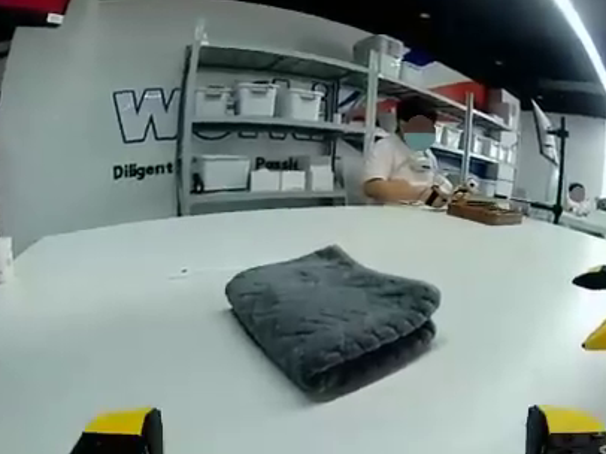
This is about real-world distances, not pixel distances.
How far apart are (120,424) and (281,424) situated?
0.481 feet

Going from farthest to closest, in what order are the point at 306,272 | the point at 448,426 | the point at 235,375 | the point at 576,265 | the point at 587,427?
the point at 576,265, the point at 306,272, the point at 235,375, the point at 448,426, the point at 587,427

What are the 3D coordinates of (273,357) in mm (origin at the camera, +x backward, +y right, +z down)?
(-265, -28, 116)

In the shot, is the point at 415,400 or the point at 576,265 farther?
the point at 576,265

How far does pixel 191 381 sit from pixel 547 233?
4.751ft

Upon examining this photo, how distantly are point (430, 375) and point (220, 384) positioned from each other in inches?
7.48

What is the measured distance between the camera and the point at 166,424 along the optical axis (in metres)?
0.185

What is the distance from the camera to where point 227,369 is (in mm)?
259

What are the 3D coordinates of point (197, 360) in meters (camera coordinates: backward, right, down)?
(-0.271, -0.104, 0.123)

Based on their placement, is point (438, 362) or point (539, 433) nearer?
point (539, 433)

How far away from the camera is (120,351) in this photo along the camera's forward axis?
10.71 inches

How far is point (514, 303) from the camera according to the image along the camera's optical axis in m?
0.397

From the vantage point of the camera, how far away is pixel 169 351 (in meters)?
0.282

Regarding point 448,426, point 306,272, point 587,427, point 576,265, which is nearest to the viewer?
point 587,427

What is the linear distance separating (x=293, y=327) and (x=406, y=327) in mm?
105

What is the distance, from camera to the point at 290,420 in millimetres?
200

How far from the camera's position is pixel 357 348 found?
242 mm

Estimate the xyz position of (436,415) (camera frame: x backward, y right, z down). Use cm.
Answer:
(-19.5, 10.1, 14.4)

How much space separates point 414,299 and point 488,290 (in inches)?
9.67

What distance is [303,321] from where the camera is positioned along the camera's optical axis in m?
0.271

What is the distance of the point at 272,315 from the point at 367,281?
123mm

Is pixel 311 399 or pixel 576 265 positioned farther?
pixel 576 265

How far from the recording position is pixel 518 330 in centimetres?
31.7
